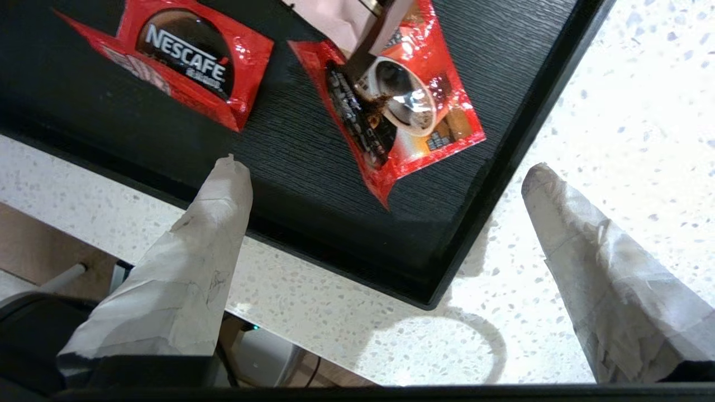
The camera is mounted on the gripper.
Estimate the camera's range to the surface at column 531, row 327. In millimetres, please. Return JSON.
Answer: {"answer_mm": 177}
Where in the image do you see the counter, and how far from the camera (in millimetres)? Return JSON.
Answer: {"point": [614, 111], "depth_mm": 138}
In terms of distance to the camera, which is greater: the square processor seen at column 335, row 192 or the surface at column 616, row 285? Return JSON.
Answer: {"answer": null}
